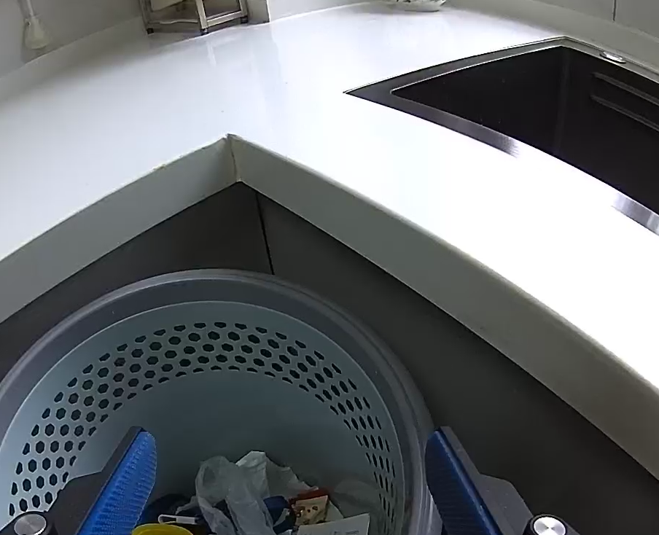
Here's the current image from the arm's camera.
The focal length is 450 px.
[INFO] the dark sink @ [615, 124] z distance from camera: 474 mm.
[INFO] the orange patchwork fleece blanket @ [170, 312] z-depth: No orange patchwork fleece blanket in this image.
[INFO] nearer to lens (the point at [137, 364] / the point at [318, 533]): The point at [318, 533].
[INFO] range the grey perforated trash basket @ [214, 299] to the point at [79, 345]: 97 mm.
